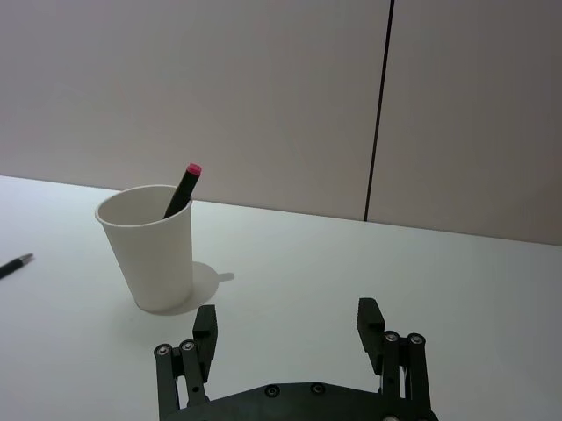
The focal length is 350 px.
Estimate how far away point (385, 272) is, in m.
0.403
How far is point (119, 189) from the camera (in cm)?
61.0
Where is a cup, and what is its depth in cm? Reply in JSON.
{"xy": [158, 259], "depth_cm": 31.4}
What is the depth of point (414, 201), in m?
0.471
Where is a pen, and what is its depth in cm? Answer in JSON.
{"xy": [182, 193], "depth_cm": 32.5}
